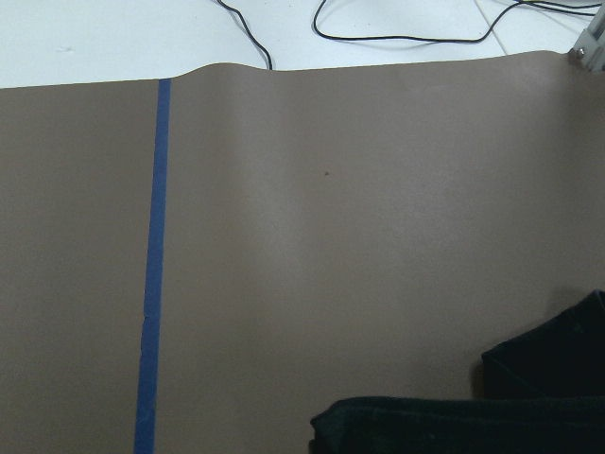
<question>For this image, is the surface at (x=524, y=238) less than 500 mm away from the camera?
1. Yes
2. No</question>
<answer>1. Yes</answer>
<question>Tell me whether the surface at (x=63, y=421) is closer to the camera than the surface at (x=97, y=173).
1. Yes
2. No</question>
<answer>1. Yes</answer>
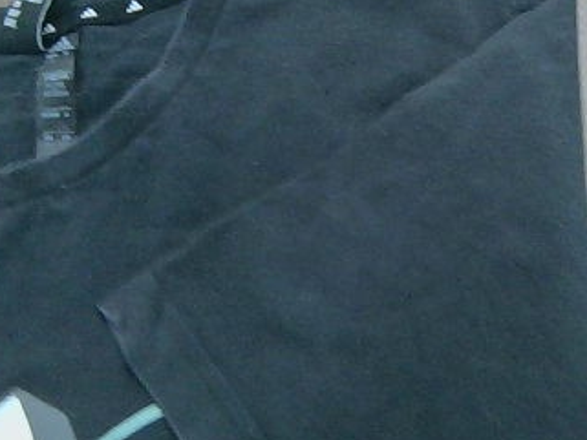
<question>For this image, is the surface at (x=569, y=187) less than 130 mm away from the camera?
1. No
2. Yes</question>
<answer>1. No</answer>
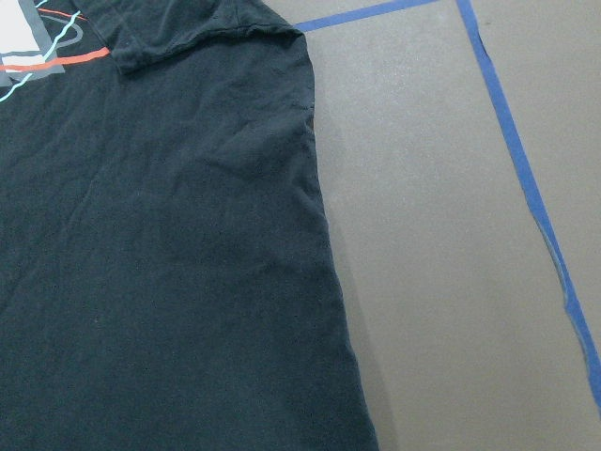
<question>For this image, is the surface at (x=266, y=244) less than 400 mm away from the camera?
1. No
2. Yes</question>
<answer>2. Yes</answer>
